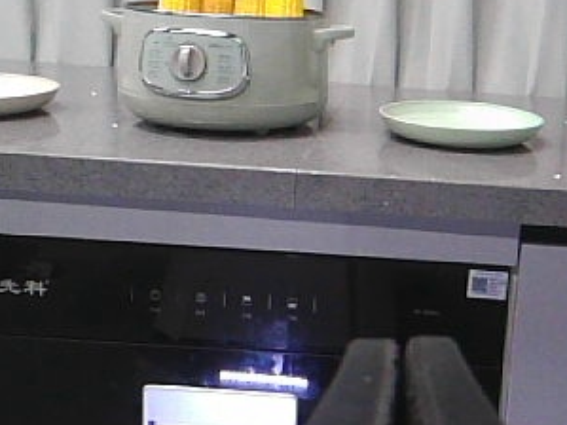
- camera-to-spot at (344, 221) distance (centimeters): 95.1
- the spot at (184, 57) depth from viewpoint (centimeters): 102.4
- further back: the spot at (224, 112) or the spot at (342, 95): spot at (342, 95)
